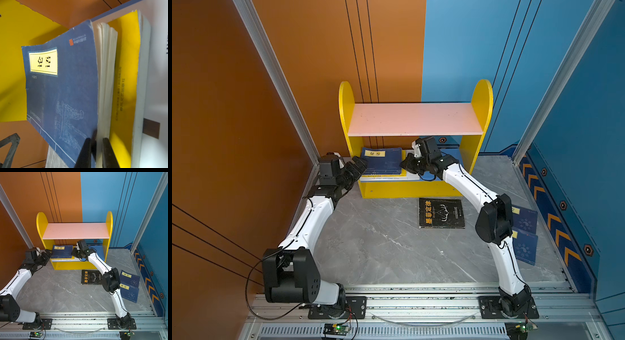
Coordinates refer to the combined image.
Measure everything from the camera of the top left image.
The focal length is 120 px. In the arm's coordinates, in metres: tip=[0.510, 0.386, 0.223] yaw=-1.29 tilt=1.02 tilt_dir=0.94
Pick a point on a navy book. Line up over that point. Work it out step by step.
Navy book: at (63, 85)
Where the gripper would land: (94, 143)
Error right in the image ≈ -0.042 m
Error up in the image ≈ 0.051 m
Image right, in the arm's axes = (cos(yaw), sin(yaw)) = (cos(-1.29), sin(-1.29)) = (0.277, -0.961)
Image up, in the arm's axes = (-sin(yaw), cos(yaw)) = (0.961, 0.277)
Move = error right · image right + error up · image up = -0.042 · (0.277, -0.961) + 0.051 · (0.961, 0.277) = (0.037, 0.054) m
Target = tip + move = (0.510, 0.386) + (0.037, 0.054) = (0.547, 0.440) m
Length of the move = √(0.037² + 0.054²) = 0.065 m
Lined up to begin with (within 0.02 m)? 0.065 ≥ 0.02, so no
